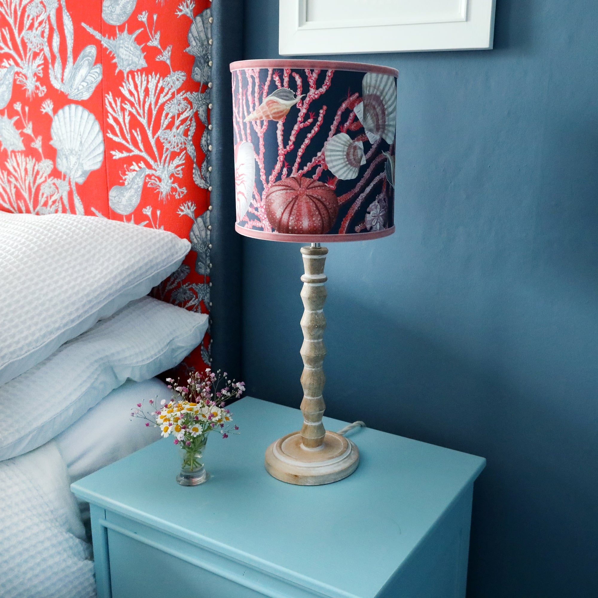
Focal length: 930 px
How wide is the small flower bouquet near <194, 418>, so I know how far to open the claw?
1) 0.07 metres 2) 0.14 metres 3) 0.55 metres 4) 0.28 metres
2

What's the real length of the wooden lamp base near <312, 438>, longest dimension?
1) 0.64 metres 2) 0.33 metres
2

